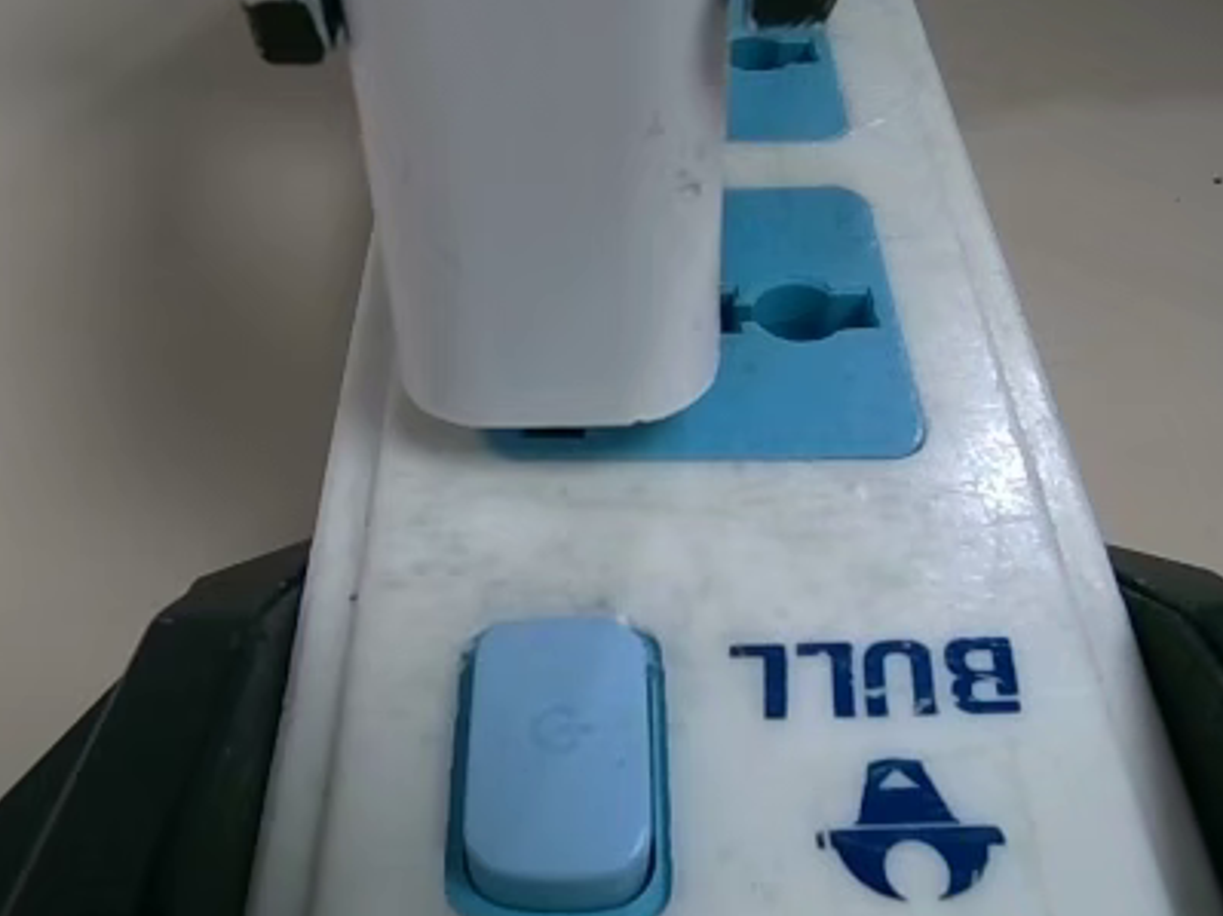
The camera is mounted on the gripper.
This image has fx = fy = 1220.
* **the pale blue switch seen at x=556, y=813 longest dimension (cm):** 1.8
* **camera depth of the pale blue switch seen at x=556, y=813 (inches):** 2.7
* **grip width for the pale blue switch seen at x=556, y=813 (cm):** 1.1
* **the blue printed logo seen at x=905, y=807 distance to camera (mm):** 72
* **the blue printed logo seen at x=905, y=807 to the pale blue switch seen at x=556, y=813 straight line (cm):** 2.1
